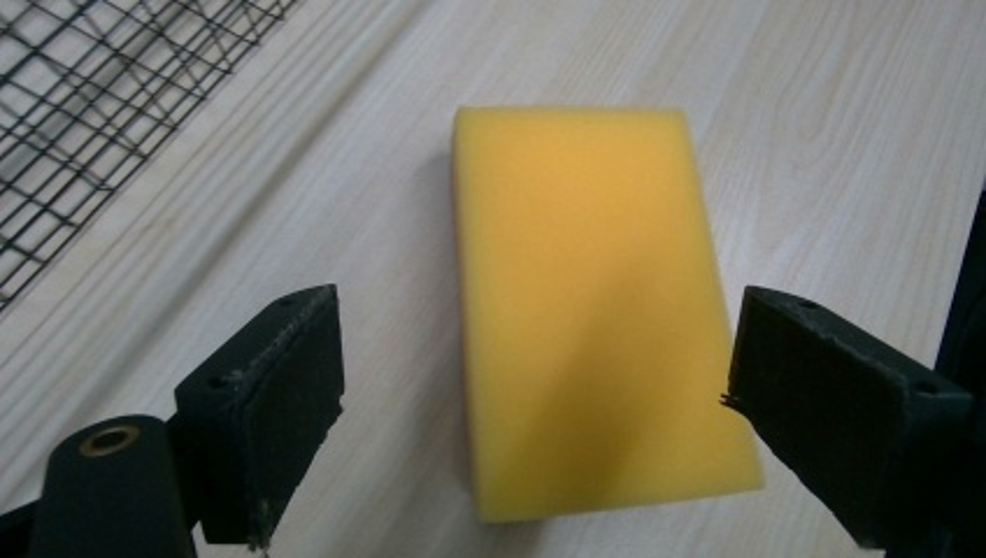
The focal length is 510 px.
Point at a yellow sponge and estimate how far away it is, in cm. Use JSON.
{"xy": [603, 431], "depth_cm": 12.3}
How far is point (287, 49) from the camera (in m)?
0.172
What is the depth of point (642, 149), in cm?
14.6
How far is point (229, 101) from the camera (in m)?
0.165
